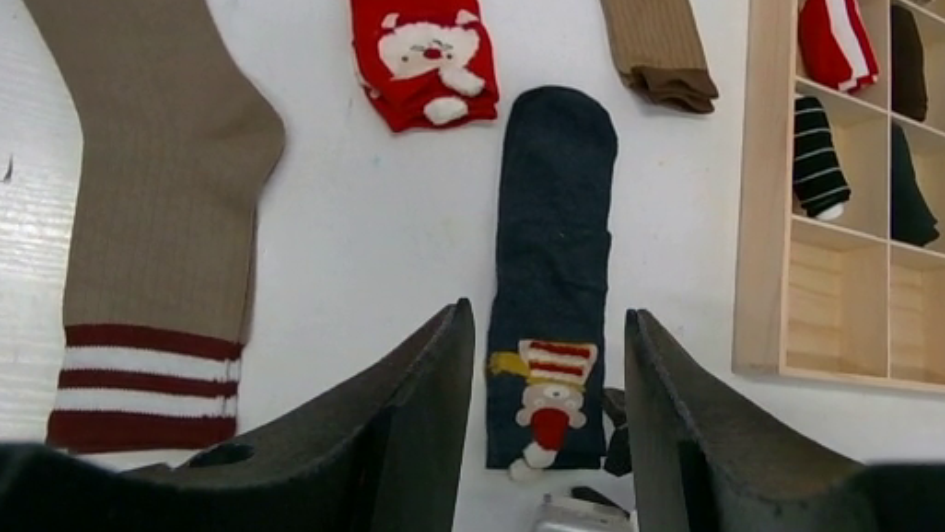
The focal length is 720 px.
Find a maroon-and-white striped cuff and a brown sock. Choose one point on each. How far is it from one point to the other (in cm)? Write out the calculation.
Maroon-and-white striped cuff: pixel (139, 387), depth ≈ 34.3 cm
Brown sock: pixel (183, 142), depth ≈ 36.6 cm
Difference in the image plane ≈ 12.1 cm
Depth difference = 36.6 − 34.3 = 2.3 cm
Straight-line distance = √(difference in the image plane² + depth difference²) = √(12.1² + 2.3²) = 12.3 cm
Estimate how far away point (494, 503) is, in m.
0.437
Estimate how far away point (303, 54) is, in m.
0.411
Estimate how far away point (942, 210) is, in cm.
64.8
